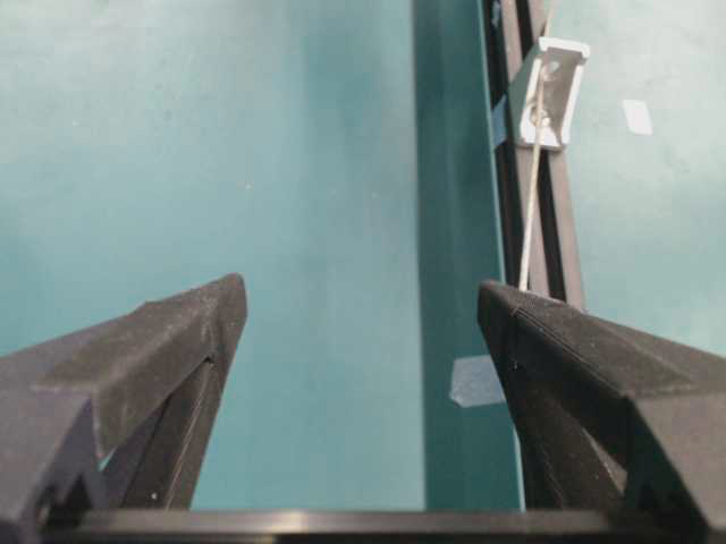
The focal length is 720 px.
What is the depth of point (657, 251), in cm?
29.9
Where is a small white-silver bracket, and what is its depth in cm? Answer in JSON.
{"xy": [560, 59], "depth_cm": 25.6}
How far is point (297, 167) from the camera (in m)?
0.28
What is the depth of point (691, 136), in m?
0.33
